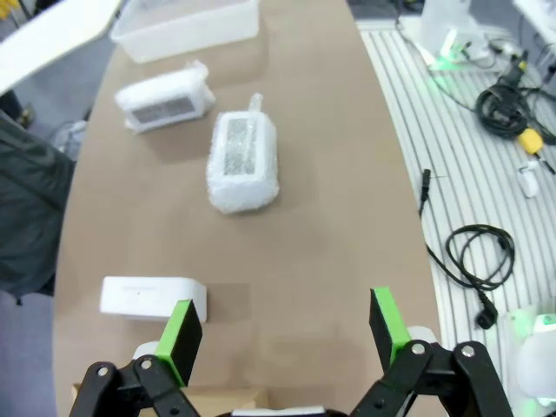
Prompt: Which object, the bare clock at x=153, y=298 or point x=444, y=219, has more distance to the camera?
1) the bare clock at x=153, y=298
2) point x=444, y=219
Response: 2

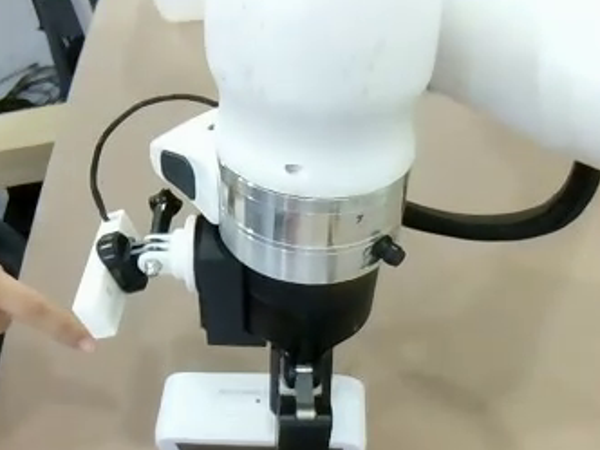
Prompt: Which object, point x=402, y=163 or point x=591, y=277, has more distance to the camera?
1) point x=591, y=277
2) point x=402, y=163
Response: 1

